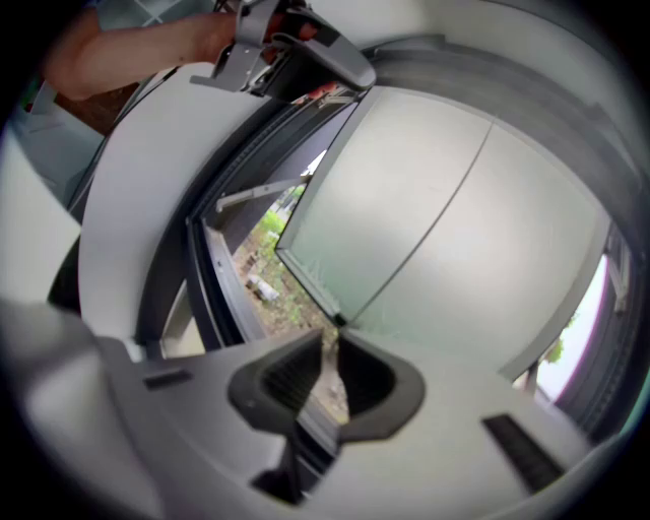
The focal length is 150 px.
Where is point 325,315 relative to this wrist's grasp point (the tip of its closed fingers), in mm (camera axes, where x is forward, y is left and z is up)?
(329, 0, -127)

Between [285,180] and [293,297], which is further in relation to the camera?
[293,297]

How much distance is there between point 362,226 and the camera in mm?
424

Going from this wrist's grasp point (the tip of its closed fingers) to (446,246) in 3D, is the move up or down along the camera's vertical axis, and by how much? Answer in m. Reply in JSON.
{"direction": "up", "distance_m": 0.073}

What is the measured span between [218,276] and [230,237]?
1.057ft

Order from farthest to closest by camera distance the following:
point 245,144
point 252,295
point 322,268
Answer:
point 252,295 → point 322,268 → point 245,144

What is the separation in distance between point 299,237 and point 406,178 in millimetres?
406

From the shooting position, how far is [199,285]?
211mm

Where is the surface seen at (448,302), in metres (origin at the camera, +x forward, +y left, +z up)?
(0.293, -0.280, -0.110)

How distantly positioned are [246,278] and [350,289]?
6.356 ft

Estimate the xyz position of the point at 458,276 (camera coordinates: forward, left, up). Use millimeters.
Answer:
(284, -297, -50)

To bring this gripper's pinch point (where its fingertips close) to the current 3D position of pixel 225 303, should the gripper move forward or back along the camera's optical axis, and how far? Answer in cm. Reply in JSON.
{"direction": "forward", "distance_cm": 9.3}

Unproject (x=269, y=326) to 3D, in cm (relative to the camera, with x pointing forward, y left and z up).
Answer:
(155.4, 64.7, -79.9)

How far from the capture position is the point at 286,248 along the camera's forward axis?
593mm

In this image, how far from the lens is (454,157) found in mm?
277

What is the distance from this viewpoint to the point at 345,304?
44.3 centimetres

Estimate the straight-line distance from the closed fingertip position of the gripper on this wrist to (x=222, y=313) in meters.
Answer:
0.176

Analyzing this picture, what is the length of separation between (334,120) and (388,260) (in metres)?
0.480

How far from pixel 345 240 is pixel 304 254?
17.7 cm

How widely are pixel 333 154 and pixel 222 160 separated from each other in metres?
0.332

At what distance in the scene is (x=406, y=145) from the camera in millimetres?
343

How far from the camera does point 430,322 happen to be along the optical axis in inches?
12.31

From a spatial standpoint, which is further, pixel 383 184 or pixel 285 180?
pixel 285 180

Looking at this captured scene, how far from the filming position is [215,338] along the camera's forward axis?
16.8 cm

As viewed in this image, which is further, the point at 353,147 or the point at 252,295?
the point at 252,295

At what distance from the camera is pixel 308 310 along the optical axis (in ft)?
6.256

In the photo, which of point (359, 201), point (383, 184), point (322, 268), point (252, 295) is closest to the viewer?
point (383, 184)
